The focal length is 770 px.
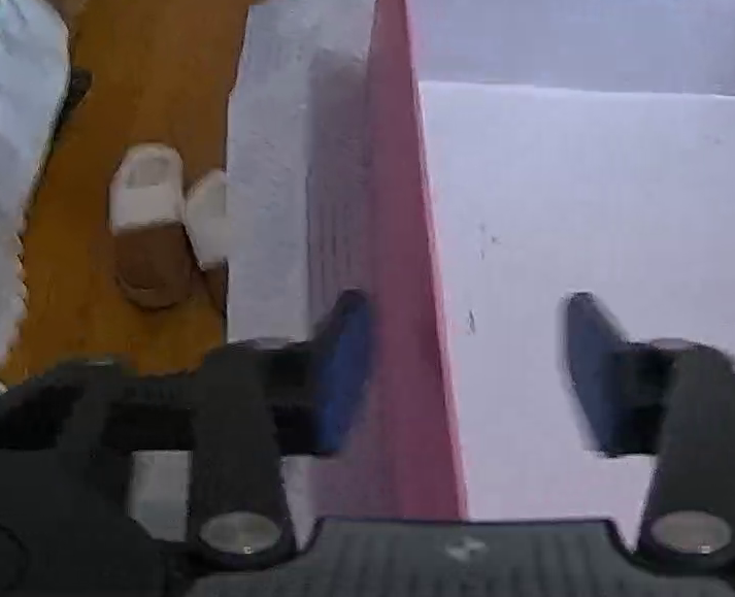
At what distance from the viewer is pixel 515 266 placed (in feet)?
0.925

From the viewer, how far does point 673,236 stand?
11.56 inches

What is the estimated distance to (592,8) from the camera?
0.280 metres

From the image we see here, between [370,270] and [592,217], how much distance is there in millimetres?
94

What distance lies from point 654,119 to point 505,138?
73 mm

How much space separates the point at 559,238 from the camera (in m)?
0.289

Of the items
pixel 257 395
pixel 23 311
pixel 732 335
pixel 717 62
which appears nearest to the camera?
pixel 257 395

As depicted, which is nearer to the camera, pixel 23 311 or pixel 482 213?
pixel 482 213

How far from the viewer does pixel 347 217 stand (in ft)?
0.919

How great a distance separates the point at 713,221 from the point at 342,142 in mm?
158

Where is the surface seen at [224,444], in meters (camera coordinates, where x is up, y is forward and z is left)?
(-0.016, 0.079, 0.015)

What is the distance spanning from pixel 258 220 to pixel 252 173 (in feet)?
0.070

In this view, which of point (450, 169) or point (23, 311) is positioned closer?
point (450, 169)

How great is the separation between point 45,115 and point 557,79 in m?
0.896

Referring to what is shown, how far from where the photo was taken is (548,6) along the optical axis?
0.280 metres

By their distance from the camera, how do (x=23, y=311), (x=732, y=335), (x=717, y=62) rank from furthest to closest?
1. (x=23, y=311)
2. (x=717, y=62)
3. (x=732, y=335)

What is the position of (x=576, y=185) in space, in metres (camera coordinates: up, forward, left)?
(0.045, 0.301, -0.085)

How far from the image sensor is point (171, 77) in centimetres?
124.4

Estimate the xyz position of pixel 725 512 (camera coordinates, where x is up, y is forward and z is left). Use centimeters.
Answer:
(-2.1, 6.3, -3.1)

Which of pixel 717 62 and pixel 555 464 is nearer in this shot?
pixel 555 464

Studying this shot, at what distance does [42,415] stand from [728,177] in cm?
30.4

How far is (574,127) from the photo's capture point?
1.031 feet

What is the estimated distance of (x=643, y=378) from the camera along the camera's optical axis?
0.331 ft
